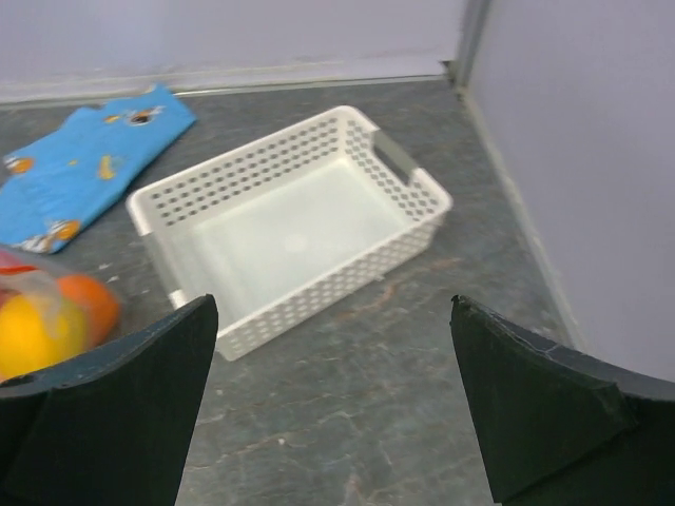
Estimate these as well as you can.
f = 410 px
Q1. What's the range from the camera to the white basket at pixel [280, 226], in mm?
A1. I'd estimate 522mm.

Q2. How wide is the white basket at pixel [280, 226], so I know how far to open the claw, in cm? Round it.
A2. 21cm, roughly.

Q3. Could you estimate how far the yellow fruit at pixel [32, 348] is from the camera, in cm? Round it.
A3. 31cm from the camera.

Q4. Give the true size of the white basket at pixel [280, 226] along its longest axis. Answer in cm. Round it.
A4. 30cm end to end.

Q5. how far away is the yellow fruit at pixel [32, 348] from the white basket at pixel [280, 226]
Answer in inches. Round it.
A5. Looks like 11in.

